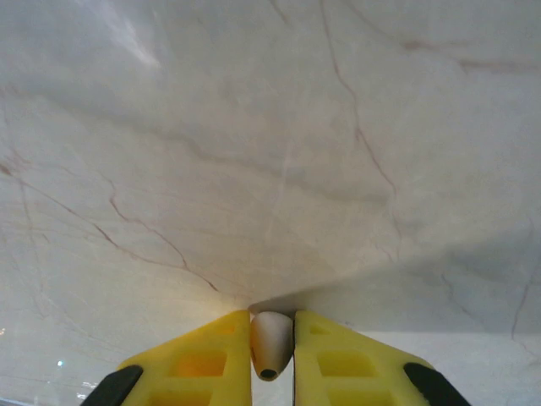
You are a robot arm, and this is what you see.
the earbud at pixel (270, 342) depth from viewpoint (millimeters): 80
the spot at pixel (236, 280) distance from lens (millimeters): 82
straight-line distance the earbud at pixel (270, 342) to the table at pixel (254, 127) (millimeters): 54
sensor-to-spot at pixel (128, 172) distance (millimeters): 59
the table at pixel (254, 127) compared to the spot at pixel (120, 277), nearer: table at pixel (254, 127)
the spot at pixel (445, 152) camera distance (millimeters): 54
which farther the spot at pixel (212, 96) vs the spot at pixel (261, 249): spot at pixel (261, 249)
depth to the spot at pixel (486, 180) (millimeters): 57
